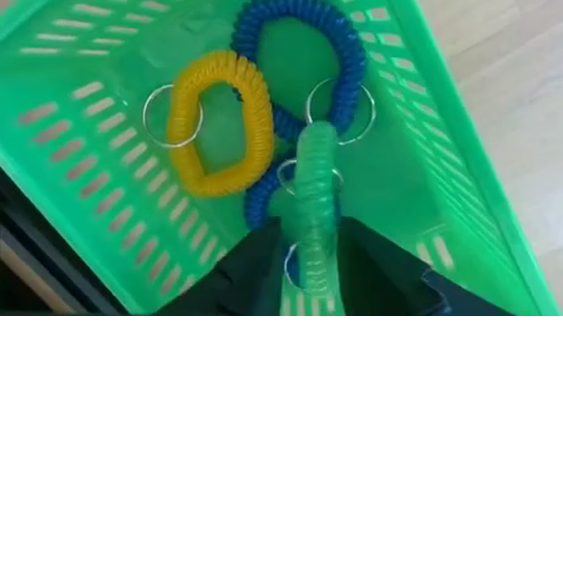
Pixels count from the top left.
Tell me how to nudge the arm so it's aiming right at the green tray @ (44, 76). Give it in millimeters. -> left: 81 mm / up: 39 mm
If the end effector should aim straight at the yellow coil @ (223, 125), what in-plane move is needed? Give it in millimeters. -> left: 29 mm / up: 17 mm
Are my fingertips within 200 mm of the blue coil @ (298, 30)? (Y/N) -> Y
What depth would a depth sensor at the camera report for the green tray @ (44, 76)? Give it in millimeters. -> 125 mm
